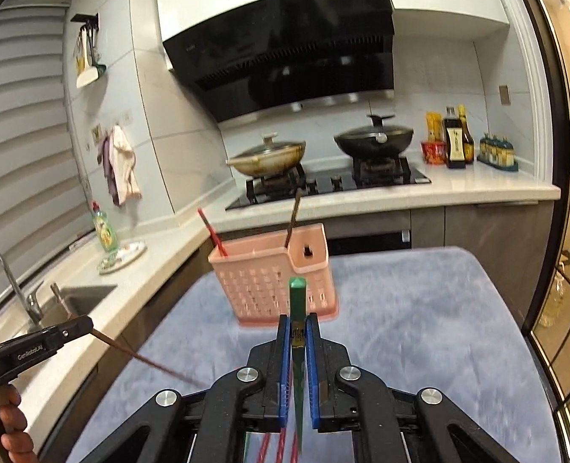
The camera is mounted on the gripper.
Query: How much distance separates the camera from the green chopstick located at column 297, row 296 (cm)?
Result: 10.5 cm.
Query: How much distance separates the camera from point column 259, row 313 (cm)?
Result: 43.4 cm.
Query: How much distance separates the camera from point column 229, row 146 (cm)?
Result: 138.7 cm.
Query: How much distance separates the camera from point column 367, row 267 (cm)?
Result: 52.8 cm.
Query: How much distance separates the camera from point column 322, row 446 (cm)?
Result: 21.5 cm.
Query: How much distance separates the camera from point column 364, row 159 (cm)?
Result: 95.5 cm.
